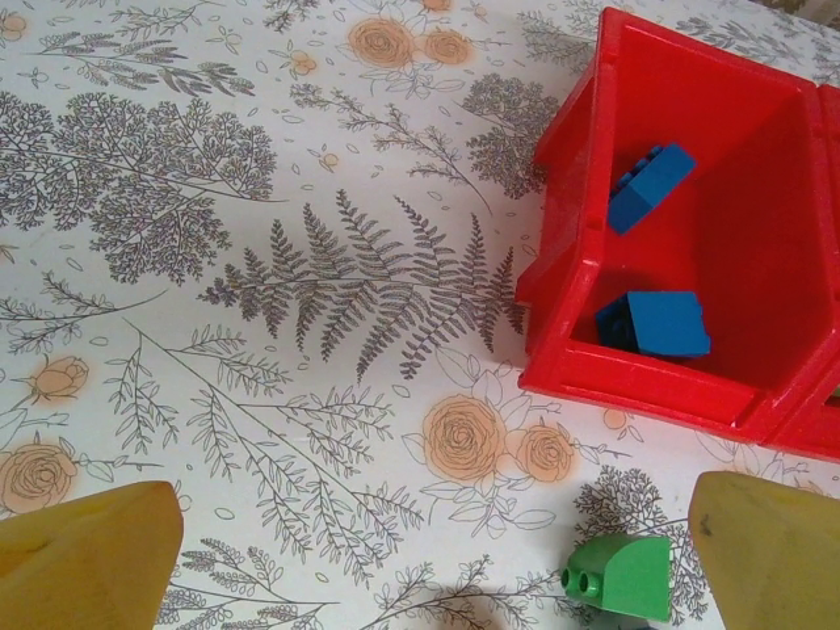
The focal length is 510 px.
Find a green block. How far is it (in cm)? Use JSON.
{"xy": [617, 572], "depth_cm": 20.1}
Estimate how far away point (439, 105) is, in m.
0.30
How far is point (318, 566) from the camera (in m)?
0.21
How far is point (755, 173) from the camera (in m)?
0.27
